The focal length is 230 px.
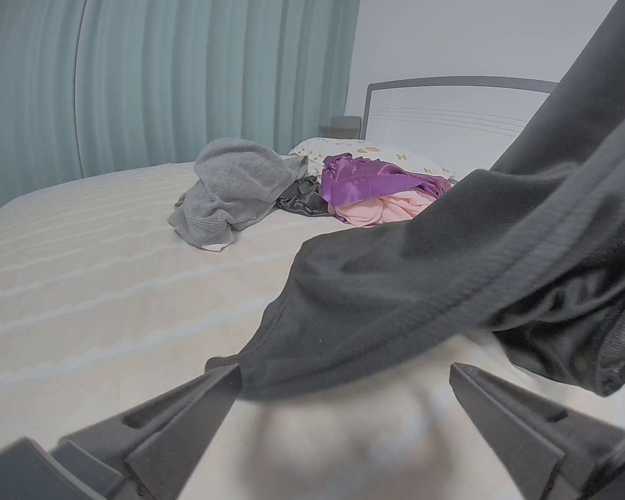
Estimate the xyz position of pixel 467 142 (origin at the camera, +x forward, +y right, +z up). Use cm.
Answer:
(71.0, 57.9, 42.3)

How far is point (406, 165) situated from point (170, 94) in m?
1.302

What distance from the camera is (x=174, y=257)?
0.874 feet

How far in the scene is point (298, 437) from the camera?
0.354 feet

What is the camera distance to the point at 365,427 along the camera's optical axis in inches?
4.40

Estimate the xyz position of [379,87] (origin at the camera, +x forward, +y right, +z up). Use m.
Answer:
(1.091, 0.347, 0.910)

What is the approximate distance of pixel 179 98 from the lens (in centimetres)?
108.2

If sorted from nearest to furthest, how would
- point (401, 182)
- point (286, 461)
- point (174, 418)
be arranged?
point (174, 418) → point (286, 461) → point (401, 182)

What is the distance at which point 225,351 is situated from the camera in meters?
0.159

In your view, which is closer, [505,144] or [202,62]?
[505,144]

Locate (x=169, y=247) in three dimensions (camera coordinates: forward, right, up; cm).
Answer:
(28.4, -19.0, 0.4)

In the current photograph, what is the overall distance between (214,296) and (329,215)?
0.257 metres

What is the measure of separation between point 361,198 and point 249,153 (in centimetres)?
20.5

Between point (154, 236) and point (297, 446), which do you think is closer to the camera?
point (297, 446)

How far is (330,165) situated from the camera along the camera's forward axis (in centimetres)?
43.8

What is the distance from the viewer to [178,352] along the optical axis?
154 mm

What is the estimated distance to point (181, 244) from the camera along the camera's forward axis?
0.294m

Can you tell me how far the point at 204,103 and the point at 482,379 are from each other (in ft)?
5.145

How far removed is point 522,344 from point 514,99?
2.765ft

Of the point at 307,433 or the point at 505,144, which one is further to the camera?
the point at 505,144

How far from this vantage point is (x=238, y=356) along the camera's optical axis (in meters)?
0.150

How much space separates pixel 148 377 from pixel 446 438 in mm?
199

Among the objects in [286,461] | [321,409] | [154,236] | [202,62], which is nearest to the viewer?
[286,461]
